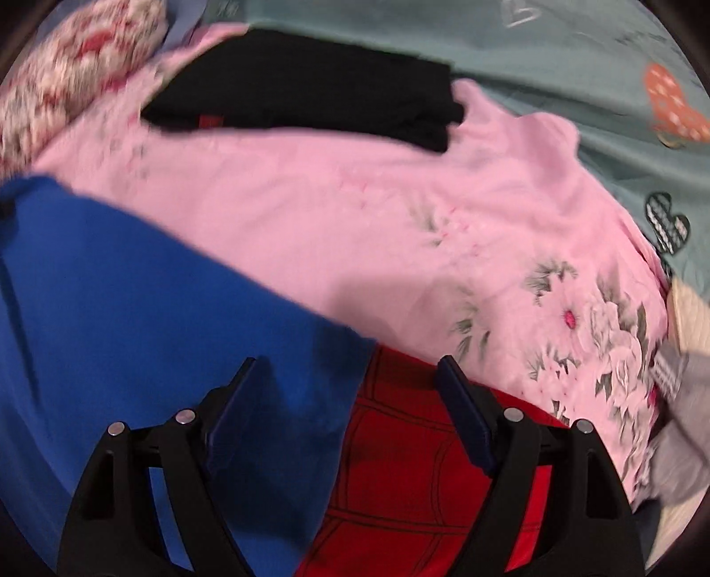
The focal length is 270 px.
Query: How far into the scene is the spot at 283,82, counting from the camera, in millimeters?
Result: approx. 165 millimeters
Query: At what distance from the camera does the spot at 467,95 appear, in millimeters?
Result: approx. 223 millimeters
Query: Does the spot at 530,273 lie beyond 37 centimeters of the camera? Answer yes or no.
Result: no
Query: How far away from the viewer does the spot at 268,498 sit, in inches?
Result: approx. 3.5 inches
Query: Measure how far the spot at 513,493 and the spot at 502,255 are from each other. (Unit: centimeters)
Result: approx. 16.6 centimeters
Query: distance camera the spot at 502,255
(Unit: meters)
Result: approx. 0.173 meters
